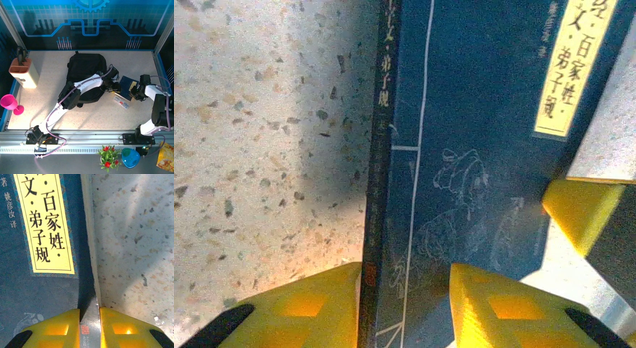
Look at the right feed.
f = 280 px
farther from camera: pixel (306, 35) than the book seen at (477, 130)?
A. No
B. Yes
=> A.
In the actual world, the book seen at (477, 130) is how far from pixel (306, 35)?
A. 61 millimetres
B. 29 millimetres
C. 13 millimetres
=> A.
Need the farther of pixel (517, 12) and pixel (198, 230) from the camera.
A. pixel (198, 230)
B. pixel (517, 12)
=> B.
